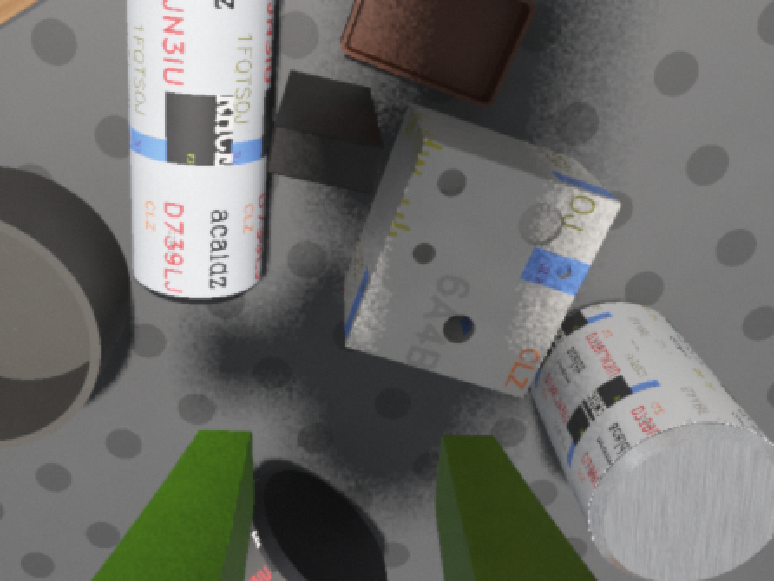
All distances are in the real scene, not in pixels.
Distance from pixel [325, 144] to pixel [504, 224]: 8.4 cm
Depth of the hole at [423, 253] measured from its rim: 0.8 cm
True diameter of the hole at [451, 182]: 1.0 cm
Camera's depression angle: 66°
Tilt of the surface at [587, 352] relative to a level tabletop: 90°
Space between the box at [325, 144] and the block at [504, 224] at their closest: 1.6 cm
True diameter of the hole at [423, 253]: 0.9 cm
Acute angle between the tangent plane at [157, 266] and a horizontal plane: 29°
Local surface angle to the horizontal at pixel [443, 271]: 0°
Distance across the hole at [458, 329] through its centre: 1.3 cm
